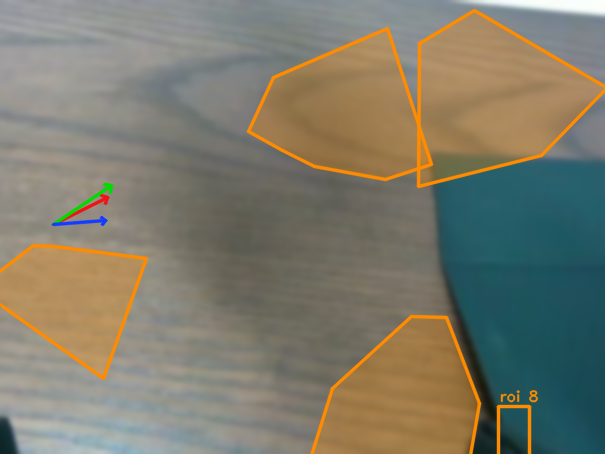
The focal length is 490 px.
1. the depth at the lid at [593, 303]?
The depth is 30.4 centimeters.
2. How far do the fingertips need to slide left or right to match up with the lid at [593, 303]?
Around 22.6 centimeters right.
